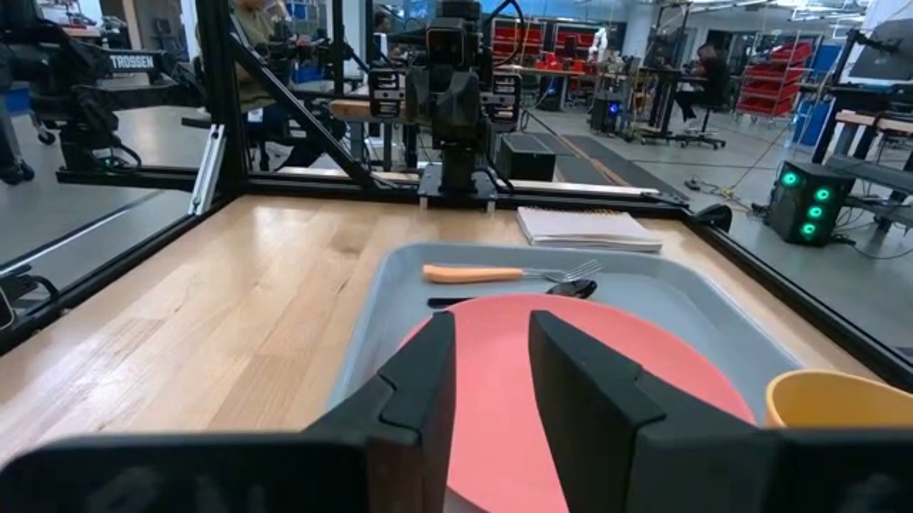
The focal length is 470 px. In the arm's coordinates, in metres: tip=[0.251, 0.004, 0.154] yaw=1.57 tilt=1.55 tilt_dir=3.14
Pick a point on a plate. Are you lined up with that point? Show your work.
Plate: at (500, 378)
Going straight down, the gripper lands: below the picture
Offset right in the picture ≈ 0.034 m
Offset up in the picture ≈ 0.199 m
Picture right, in the arm's axes = (cos(yaw), sin(yaw)) = (cos(1.57), sin(1.57)) = (0.001, 1.000)
Picture up, in the arm's axes = (-sin(yaw), cos(yaw)) = (-1.000, 0.001)
Move = offset right × picture right + offset up × picture up = 0.034 × (0.001, 1.000) + 0.199 × (-1.000, 0.001) = (-0.199, 0.034) m
Target = tip + move = (0.251, 0.004) + (-0.199, 0.034) = (0.052, 0.038) m
Length of the move = √((-0.199)² + 0.034²) = 0.202 m
Lined up (within 0.02 m)? 0.202 ≥ 0.02, so no
